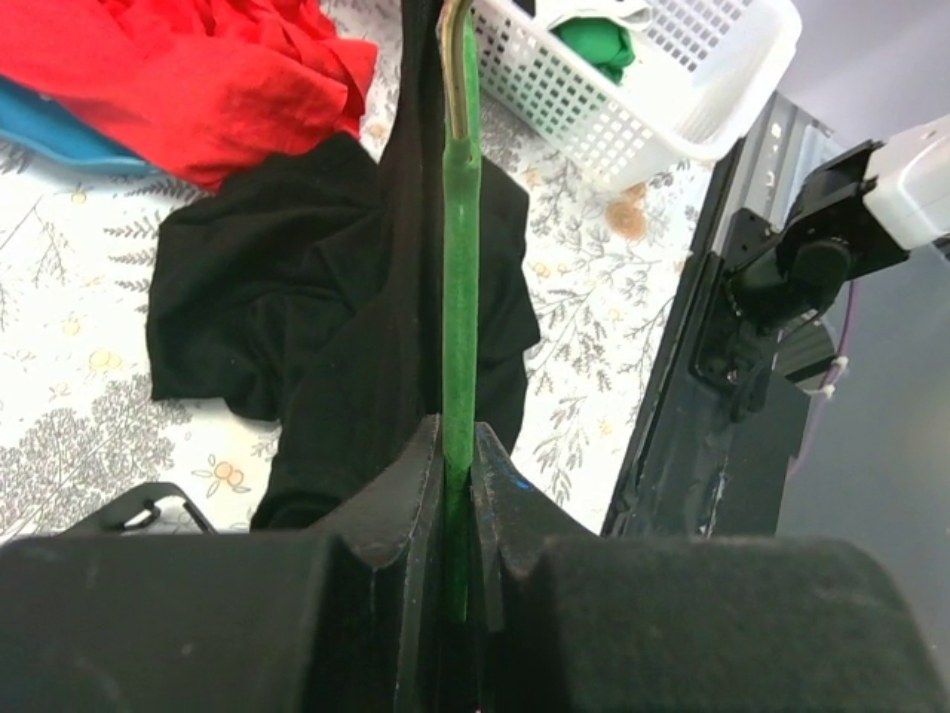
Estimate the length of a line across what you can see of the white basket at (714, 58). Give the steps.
Actual size ≈ 21.7 cm
Edge pixels: (495, 95), (769, 95)
Size in the image = 769 − 495 = 274 px
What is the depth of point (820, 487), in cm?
46.7
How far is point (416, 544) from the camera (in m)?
0.080
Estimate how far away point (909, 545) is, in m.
0.474
